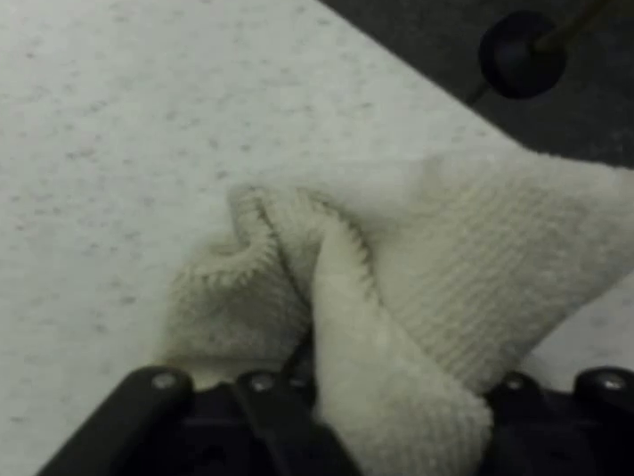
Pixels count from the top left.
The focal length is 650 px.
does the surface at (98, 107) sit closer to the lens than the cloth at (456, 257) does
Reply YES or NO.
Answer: NO
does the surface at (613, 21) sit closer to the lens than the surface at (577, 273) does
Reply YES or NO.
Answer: NO
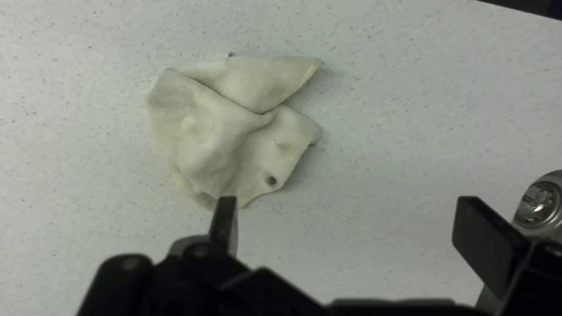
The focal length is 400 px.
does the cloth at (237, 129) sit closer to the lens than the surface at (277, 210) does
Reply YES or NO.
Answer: YES
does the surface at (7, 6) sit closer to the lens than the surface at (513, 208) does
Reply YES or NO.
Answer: YES
